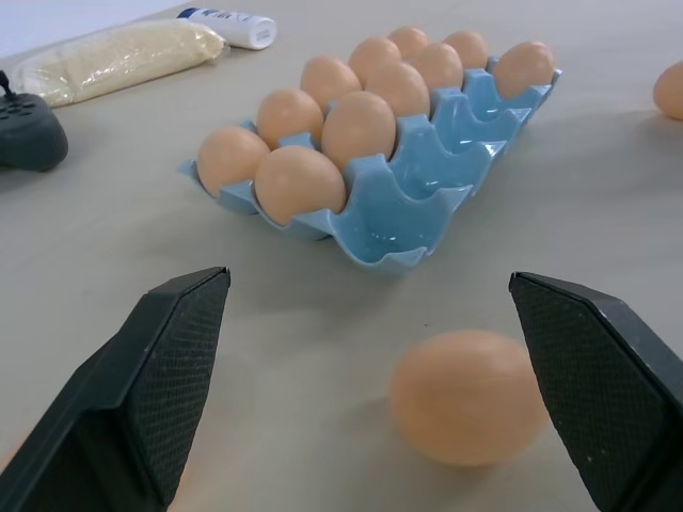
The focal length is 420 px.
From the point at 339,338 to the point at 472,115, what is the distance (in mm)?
158

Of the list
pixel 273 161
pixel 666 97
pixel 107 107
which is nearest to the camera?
pixel 273 161

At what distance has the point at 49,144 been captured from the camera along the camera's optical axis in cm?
28.8

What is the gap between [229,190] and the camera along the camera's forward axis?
20.2 centimetres

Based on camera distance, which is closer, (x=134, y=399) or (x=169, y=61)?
(x=134, y=399)

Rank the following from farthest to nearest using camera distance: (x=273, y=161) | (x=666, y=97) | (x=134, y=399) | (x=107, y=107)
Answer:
(x=107, y=107), (x=666, y=97), (x=273, y=161), (x=134, y=399)

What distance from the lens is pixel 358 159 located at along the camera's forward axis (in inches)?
7.99

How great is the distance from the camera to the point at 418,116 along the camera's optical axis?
8.98 inches

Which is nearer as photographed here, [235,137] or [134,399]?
[134,399]

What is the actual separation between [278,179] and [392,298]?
73 millimetres

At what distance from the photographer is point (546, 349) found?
0.284 ft

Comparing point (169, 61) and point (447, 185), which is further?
point (169, 61)

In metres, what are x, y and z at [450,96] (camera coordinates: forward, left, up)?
(0.243, -0.064, 0.094)

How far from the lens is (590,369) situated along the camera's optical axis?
2.80 inches

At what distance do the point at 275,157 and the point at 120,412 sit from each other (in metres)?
0.150

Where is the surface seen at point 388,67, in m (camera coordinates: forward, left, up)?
(0.243, -0.028, 0.111)

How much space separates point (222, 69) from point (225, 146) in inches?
10.58

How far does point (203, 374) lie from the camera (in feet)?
0.277

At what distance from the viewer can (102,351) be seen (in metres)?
0.064

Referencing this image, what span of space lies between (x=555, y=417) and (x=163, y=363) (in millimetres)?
74

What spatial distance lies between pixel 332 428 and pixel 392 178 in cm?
11.5

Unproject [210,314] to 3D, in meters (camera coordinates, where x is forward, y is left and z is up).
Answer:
(0.090, 0.028, -0.012)

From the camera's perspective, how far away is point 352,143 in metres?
0.212
